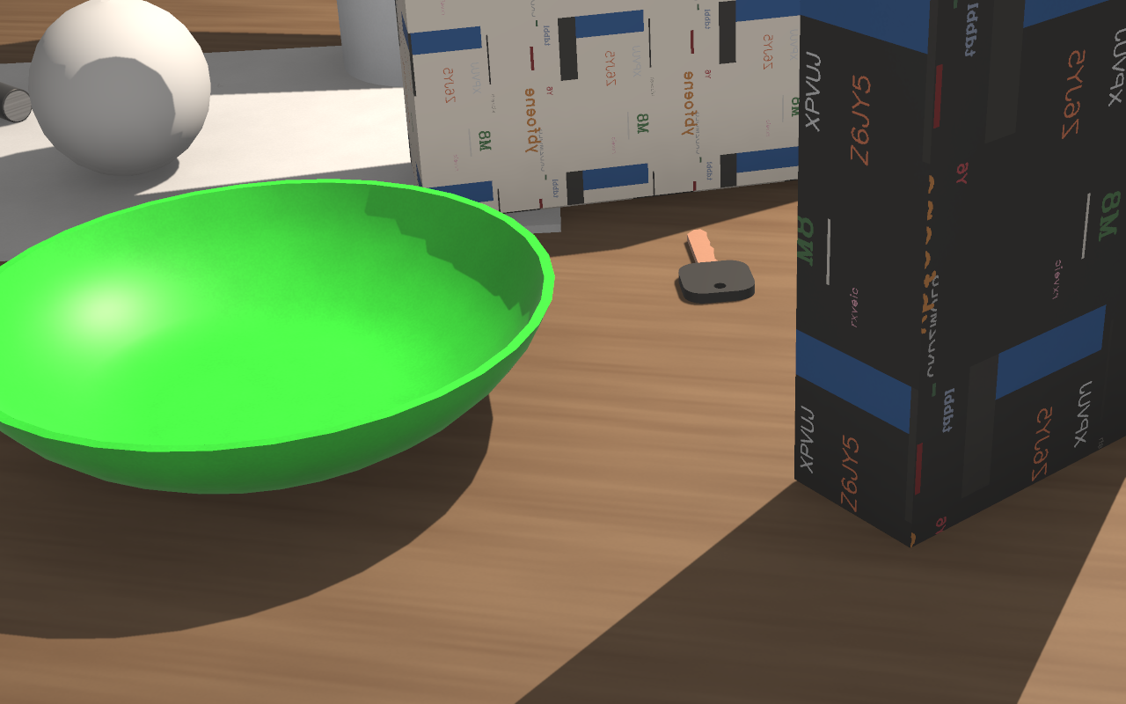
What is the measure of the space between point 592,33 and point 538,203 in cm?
6.4

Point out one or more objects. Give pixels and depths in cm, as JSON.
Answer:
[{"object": "key", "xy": [713, 275], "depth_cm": 56.6}, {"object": "ball", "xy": [120, 86], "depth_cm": 62.8}]

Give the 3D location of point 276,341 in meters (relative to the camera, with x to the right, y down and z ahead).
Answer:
(-0.088, -0.003, 0.539)

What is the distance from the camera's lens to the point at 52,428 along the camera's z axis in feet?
1.575

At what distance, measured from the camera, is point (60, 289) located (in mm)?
529

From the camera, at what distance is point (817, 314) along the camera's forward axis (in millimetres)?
431

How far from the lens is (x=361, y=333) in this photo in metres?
0.541

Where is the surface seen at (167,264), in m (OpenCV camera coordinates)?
(-0.125, -0.028, 0.552)

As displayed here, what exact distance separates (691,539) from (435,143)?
21.6cm

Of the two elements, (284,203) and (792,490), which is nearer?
(792,490)

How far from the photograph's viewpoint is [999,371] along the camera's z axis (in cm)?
42.6

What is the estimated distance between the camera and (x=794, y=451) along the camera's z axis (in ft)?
1.499

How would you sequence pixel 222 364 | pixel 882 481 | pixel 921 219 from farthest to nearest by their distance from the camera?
pixel 222 364
pixel 882 481
pixel 921 219

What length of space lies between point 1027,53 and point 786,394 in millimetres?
143

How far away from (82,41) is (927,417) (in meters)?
0.360

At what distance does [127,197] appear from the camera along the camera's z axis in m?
0.651

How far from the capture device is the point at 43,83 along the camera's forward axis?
635mm

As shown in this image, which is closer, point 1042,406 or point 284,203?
point 1042,406
